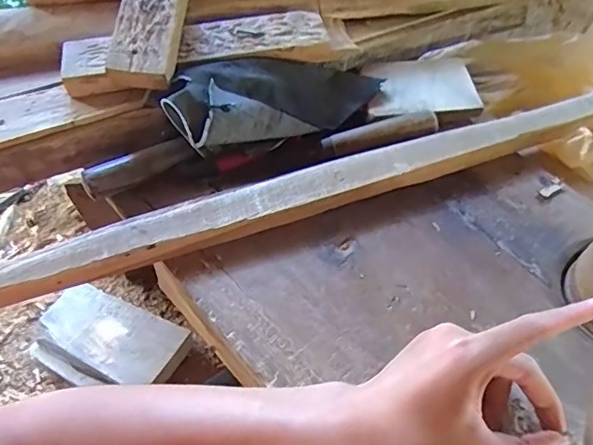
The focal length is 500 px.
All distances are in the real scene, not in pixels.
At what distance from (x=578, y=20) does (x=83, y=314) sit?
1.133m

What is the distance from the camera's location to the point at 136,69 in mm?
469

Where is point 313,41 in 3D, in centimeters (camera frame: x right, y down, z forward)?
(1.7, -18.8, 52.8)

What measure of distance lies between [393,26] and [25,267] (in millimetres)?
459

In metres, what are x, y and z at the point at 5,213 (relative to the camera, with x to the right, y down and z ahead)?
(-1.412, -0.041, 2.355)

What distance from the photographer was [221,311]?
1.361ft

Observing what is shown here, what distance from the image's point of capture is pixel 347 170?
0.475 meters

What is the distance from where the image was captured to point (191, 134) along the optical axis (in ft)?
1.530

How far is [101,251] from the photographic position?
1.372ft

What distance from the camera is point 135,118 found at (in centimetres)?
50.6

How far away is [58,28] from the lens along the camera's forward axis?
0.537 meters

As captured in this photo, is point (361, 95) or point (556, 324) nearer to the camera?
point (556, 324)

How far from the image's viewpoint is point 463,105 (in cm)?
54.4

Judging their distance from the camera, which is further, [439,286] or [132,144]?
[132,144]

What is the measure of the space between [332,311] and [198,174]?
196 millimetres

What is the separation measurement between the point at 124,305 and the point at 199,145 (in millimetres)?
852

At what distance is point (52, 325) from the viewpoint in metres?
1.180

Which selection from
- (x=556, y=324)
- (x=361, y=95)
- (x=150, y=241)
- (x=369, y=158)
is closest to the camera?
(x=556, y=324)

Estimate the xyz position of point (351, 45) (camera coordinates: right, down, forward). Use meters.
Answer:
(0.057, -0.188, 0.544)

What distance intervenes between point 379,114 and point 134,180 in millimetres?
261

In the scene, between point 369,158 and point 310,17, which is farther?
point 310,17

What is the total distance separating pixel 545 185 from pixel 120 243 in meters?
0.404

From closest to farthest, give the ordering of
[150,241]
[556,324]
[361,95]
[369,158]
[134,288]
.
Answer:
[556,324]
[150,241]
[369,158]
[361,95]
[134,288]
